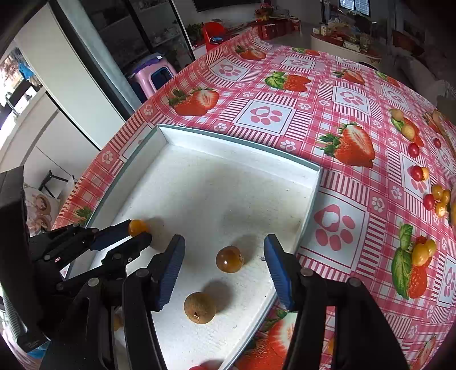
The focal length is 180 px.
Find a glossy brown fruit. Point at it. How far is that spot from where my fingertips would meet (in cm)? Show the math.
Where the fingertips would meet: pixel (224, 242), depth ≈ 12.9 cm
Glossy brown fruit: pixel (229, 259), depth ≈ 13.2 cm
Ahead = object depth - fingertip depth = 13.2 - 12.9 = 0.3 cm
Right of the fingertips ≈ 0.4 cm
Down from the fingertips ≈ 1.5 cm
Straight-line distance = √(ahead² + right² + down²) = √(0.3² + 0.4² + 1.5²) = 1.6 cm
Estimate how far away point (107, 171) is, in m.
0.209
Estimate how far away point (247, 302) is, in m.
0.129
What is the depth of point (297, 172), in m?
0.154
